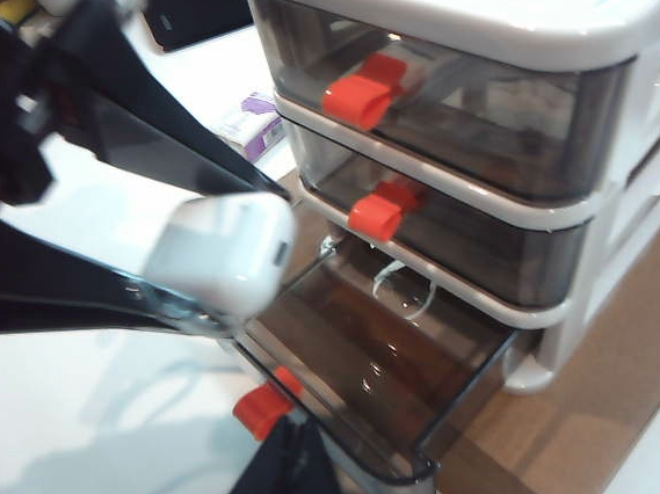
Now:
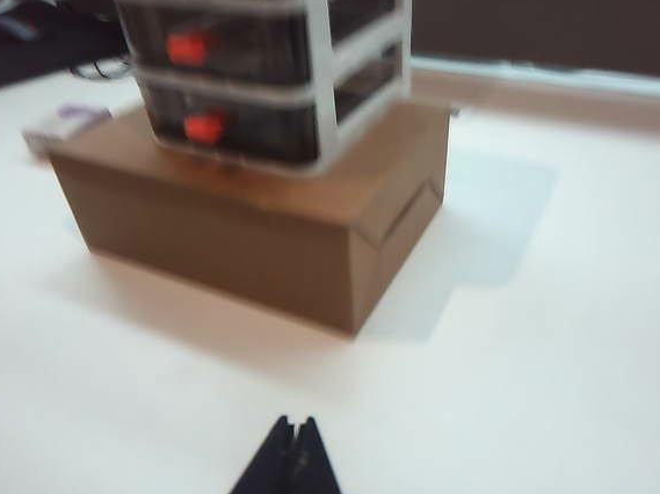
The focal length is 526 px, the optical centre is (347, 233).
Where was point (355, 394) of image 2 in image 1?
out of view
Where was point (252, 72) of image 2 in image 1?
[469, 264]
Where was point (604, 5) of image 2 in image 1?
out of view
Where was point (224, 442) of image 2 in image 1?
out of view
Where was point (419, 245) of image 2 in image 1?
out of view
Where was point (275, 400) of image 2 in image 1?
out of view
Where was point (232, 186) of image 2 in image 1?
[415, 369]
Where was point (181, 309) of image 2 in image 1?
hidden
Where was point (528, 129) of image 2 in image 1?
out of view
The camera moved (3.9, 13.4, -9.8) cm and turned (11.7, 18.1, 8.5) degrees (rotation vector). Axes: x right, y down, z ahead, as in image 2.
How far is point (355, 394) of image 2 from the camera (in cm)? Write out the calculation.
In image 1: out of view, so can't triangulate
Estimated depth ~ 29.5 cm
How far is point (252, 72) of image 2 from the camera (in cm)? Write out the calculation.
In image 1: (469, 264)
Lens distortion: small
Without the rotation = (469, 264) rotated by (-11.7, -18.1, -8.5) degrees = (313, 367)
Shift in y = 367 - 72 = 295 px
Pixels from centre = 367 - 233 = 134 px
Depth = (focal length * move down - pixels from centre * move ahead) / shift = (526 * 13.4 - 134 * (-9.8)) / 295 = (7048.4 - (-1313.2)) / 295 = 8361.6 / 295 = 28.3 cm
